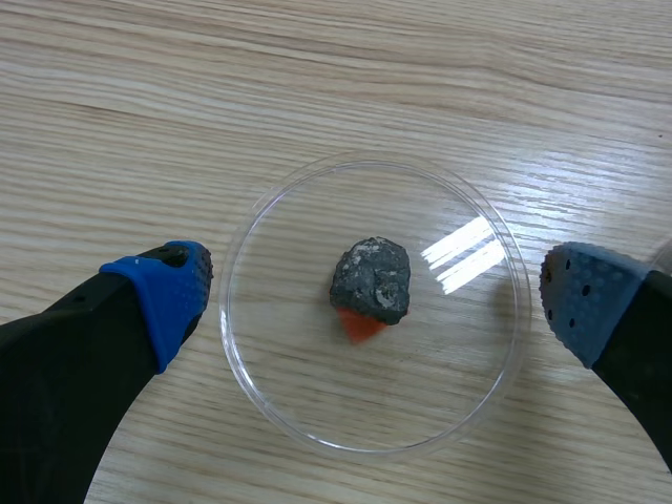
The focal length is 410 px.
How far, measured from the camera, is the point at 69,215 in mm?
143

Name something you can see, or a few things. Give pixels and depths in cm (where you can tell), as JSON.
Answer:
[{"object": "clear petri dish", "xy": [253, 356]}, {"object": "dark grey mineral", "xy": [372, 278], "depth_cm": 12.0}]

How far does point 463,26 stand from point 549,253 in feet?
0.327

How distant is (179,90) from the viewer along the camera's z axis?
0.153m

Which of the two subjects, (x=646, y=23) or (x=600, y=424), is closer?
(x=600, y=424)

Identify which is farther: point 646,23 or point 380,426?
point 646,23

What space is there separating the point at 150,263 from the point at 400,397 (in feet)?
0.267

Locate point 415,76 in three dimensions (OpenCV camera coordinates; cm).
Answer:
(2.8, -6.7, 15.1)

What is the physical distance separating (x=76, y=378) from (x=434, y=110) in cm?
13.3

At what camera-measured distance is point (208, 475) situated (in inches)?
4.81

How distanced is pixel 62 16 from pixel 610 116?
213mm

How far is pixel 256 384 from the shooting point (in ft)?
0.420

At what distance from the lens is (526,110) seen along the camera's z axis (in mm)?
147

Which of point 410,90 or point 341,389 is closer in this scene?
point 341,389

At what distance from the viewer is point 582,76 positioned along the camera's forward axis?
0.489 feet

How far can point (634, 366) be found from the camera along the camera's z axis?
3.22 inches

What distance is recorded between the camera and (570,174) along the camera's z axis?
0.464ft

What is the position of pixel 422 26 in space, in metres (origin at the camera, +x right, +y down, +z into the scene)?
(0.031, -0.088, 0.156)
